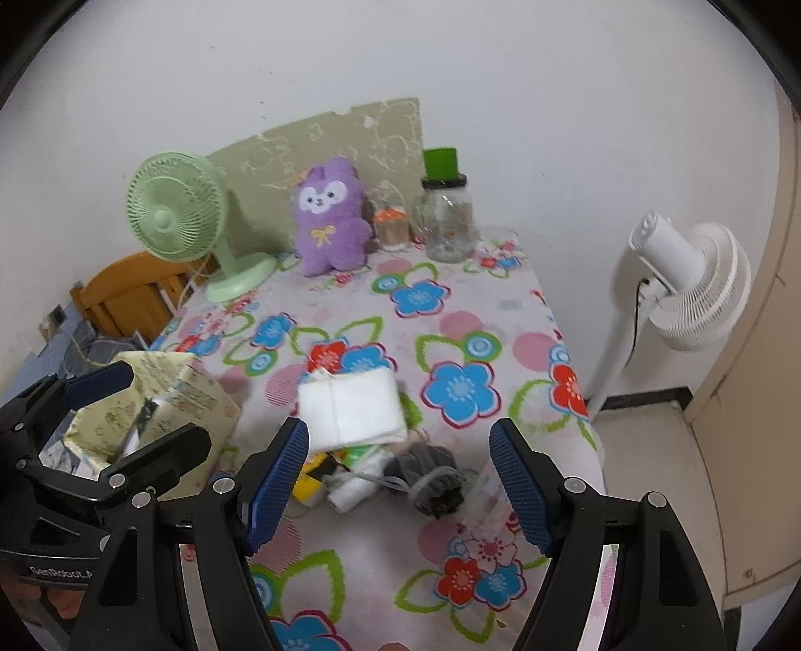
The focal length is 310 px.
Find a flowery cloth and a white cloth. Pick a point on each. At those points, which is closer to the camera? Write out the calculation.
Flowery cloth: at (471, 340), depth: about 35.5 cm
White cloth: at (346, 410), depth: about 24.6 cm
Comparison: 24.6 < 35.5
Closer: white cloth
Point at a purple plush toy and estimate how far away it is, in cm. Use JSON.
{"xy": [332, 238], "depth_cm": 49.3}
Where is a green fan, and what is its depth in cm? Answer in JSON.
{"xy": [176, 202], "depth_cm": 35.9}
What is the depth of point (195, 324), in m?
0.498
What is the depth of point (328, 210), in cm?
48.4
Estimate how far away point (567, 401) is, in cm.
26.9
